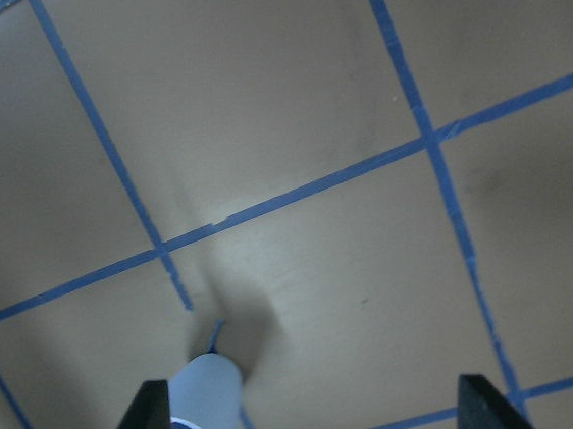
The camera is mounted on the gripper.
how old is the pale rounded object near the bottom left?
can't tell from the photo

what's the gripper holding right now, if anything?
nothing that I can see

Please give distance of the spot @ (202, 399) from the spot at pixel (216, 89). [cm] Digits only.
24.4

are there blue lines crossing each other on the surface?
Yes, blue lines cross to form a grid.

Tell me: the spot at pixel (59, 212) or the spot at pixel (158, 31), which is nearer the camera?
spot at pixel (158, 31)

